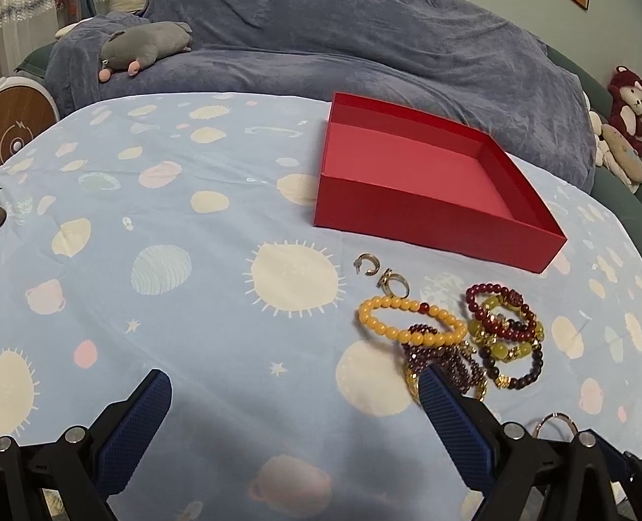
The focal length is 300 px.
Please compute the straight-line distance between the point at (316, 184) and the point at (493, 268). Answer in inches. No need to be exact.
distance from the point at (316, 184) to the point at (493, 268) is roughly 7 inches
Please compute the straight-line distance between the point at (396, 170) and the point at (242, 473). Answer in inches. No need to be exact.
distance from the point at (396, 170) to the point at (242, 473) is roughly 13 inches
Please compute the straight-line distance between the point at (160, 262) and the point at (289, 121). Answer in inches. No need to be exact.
distance from the point at (160, 262) to the point at (289, 121) is roughly 11 inches
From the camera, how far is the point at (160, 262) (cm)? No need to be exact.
Looking through the camera, the point at (160, 262) is about 20 centimetres away.
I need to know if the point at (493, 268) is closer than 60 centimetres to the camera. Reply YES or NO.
YES.
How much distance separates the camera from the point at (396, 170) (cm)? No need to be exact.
Looking through the camera, the point at (396, 170) is about 33 centimetres away.
